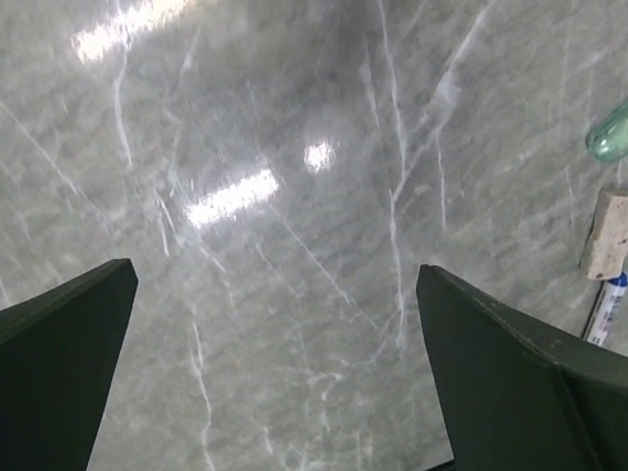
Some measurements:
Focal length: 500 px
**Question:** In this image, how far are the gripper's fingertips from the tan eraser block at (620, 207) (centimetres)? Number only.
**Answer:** 23.3

